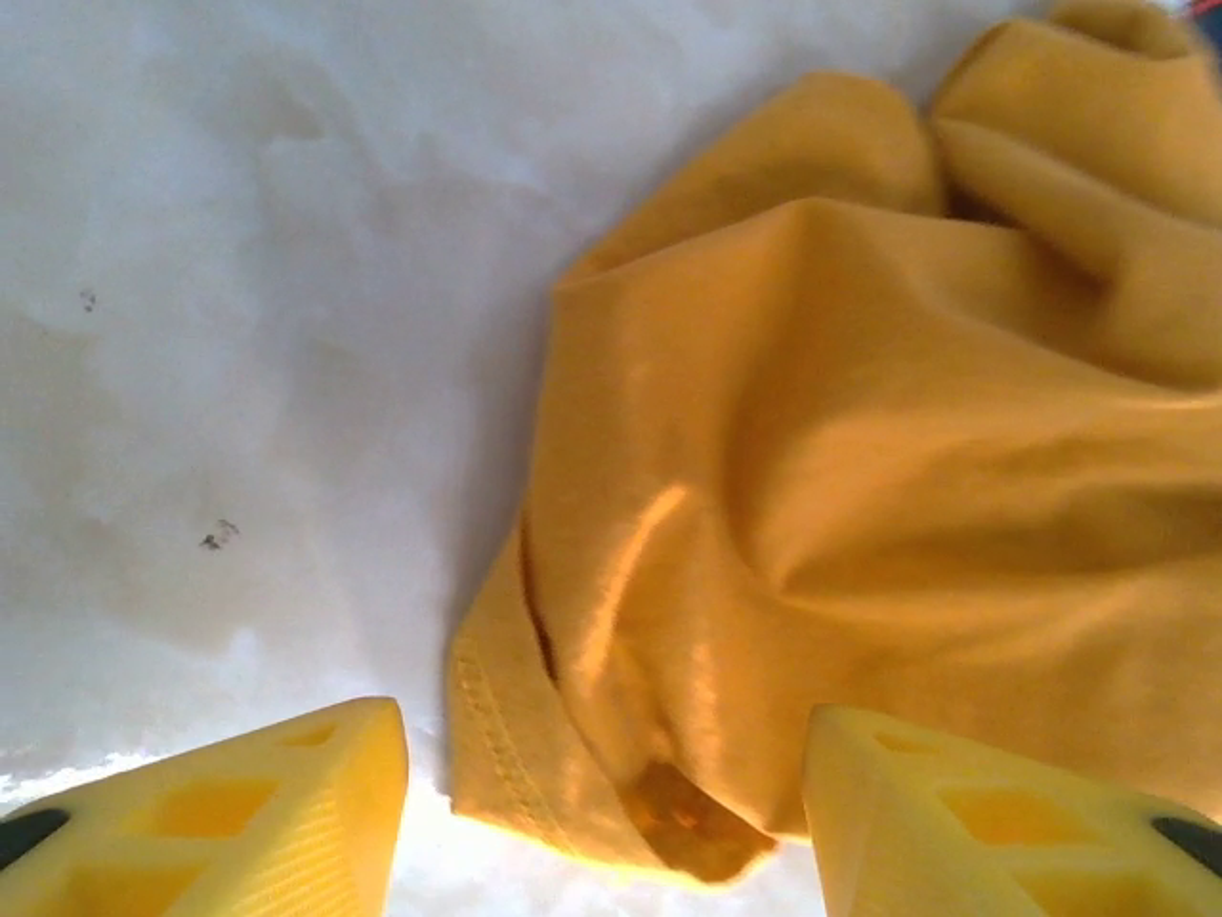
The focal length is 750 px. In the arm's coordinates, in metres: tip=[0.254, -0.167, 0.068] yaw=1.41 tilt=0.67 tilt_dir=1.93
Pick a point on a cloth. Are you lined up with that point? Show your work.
Cloth: at (881, 430)
Going straight down, the gripper lands at: (450, 627)
Offset right in the picture ≈ 0.064 m
Offset up in the picture ≈ 0.035 m
Picture right, in the arm's axes = (cos(yaw), sin(yaw)) = (cos(1.41), sin(1.41)) = (0.160, 0.987)
Picture up, in the arm's axes = (-sin(yaw), cos(yaw)) = (-0.987, 0.160)
Move = offset right × picture right + offset up × picture up = 0.064 × (0.160, 0.987) + 0.035 × (-0.987, 0.160) = (-0.024, 0.069) m
Target = tip + move = (0.254, -0.167) + (-0.024, 0.069) = (0.230, -0.098) m
Distance to move = √((-0.024)² + 0.069²) = 0.073 m
Lined up (within 0.02 m)? 0.073 ≥ 0.02, so no
